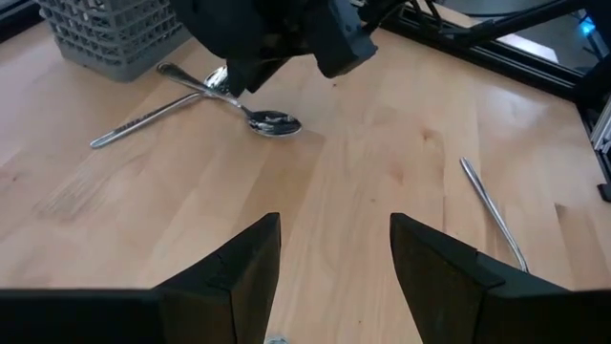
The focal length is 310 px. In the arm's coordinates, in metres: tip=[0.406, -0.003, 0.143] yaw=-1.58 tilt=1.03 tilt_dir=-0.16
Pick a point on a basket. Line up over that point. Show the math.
Basket: at (114, 38)
Where the gripper would land: (273, 325)
Gap right in the picture ≈ -0.177 m
Gap up in the picture ≈ 0.225 m
Picture right, in the arm's axes = (cos(yaw), sin(yaw)) = (cos(-1.58), sin(-1.58)) = (-0.009, -1.000)
Picture up, in the arm's axes = (-sin(yaw), cos(yaw)) = (1.000, -0.009)
Move = gap right * picture right + gap up * picture up = -0.177 * (-0.009, -1.000) + 0.225 * (1.000, -0.009) = (0.227, 0.175) m
Goal = tip + move = (0.406, -0.003) + (0.227, 0.175) = (0.633, 0.172) m
Distance to move = sqrt(0.227^2 + 0.175^2) = 0.287 m
Lined up already (within 0.02 m)? 0.287 >= 0.02, so no
